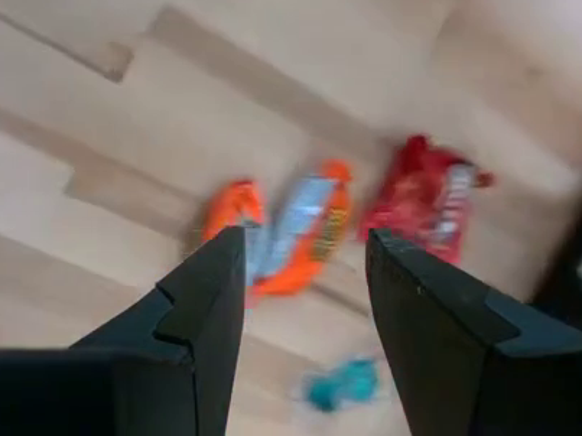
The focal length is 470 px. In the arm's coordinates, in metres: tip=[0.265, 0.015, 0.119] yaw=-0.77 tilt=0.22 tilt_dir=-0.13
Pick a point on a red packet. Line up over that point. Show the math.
Red packet: at (422, 207)
Going straight down, the gripper lands at: (247, 151)
Offset right in the image ≈ 0.094 m
Offset up in the image ≈ -0.032 m
Image right, in the arm's axes = (cos(yaw), sin(yaw)) = (cos(-0.77), sin(-0.77)) = (0.718, -0.696)
Image up, in the arm's axes = (-sin(yaw), cos(yaw)) = (0.696, 0.718)
Move = offset right * image right + offset up * image up = 0.094 * (0.718, -0.696) + (-0.032) * (0.696, 0.718) = (0.045, -0.088) m
New position = tip + move = (0.265, 0.015) + (0.045, -0.088) = (0.310, -0.073) m
Length of the move = sqrt(0.045^2 + (-0.088)^2) = 0.099 m
Lined up already (within 0.02 m)? 0.099 >= 0.02, so no
